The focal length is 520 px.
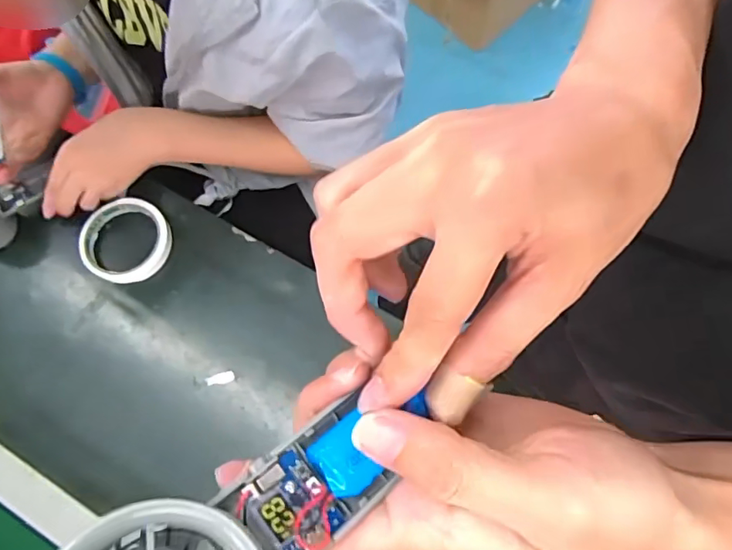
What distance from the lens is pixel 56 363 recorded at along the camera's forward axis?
0.525 m

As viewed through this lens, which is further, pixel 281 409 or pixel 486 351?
pixel 281 409

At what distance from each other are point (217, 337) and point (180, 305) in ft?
0.173

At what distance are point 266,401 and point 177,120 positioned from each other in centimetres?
30.1

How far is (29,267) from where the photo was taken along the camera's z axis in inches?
21.83

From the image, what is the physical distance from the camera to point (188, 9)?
0.446 m

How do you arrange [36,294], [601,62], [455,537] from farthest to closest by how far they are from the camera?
[36,294], [601,62], [455,537]

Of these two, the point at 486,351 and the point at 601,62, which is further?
the point at 601,62

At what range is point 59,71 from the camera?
57.9cm

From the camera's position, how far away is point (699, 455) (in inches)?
8.35

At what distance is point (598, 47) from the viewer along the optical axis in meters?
0.209

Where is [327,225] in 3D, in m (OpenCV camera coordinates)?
(-0.012, -0.015, 0.158)

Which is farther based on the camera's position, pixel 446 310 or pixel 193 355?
pixel 193 355

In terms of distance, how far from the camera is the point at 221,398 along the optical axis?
514 millimetres

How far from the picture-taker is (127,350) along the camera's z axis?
532mm

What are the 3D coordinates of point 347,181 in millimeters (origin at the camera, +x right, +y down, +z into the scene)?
(-6, -30, 169)

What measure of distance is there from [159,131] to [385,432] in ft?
1.544

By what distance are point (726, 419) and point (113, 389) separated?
0.507 m

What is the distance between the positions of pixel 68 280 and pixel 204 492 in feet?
0.872

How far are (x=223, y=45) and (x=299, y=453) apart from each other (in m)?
0.381

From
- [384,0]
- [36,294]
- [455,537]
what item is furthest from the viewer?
[36,294]

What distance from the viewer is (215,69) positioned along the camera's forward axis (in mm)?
459

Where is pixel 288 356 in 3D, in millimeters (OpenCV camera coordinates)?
(-79, 83, 531)
